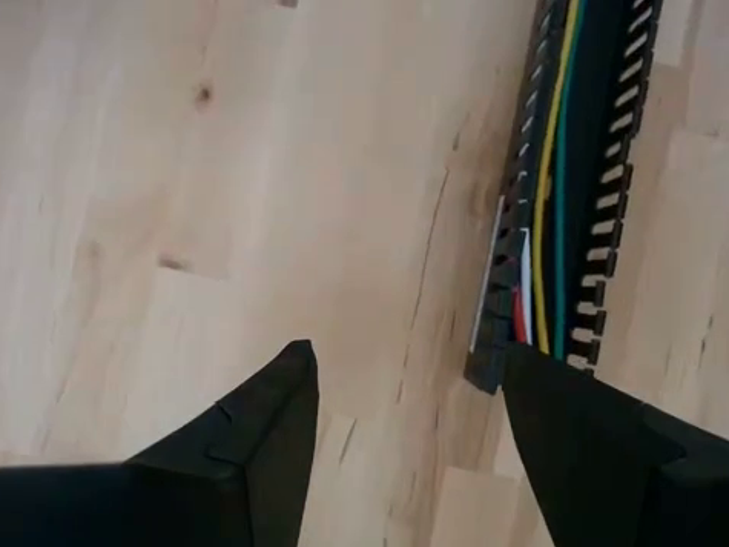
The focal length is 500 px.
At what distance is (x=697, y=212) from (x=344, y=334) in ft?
0.707

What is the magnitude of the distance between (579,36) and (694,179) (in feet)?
0.350

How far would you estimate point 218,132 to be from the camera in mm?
275

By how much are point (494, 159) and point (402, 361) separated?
0.410 feet

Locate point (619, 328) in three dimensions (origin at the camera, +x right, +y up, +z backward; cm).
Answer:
(14.5, -3.1, -28.0)

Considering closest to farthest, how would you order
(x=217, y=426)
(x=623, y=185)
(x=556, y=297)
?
1. (x=217, y=426)
2. (x=623, y=185)
3. (x=556, y=297)

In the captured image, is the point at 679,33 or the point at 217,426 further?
the point at 679,33

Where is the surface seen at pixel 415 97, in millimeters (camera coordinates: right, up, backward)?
(28, 99, -279)

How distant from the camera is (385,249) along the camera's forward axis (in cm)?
27.7

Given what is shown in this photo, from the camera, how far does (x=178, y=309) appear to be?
0.892 feet

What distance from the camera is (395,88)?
0.916ft

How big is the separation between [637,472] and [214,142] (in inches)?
10.34

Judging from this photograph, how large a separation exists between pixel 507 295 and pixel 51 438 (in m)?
0.253

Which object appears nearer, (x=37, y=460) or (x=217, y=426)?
(x=217, y=426)

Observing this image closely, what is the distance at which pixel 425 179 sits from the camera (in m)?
0.278

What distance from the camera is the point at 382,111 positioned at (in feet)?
0.914

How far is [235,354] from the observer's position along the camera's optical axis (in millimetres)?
272

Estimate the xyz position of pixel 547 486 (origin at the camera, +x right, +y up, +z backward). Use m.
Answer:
(0.032, -0.037, -0.085)

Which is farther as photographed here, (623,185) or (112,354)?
(112,354)

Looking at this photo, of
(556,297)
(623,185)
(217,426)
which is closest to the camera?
(217,426)

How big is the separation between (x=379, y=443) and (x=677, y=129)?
24.8 cm

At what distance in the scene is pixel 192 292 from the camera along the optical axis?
10.72 inches

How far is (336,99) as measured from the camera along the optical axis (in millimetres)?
278
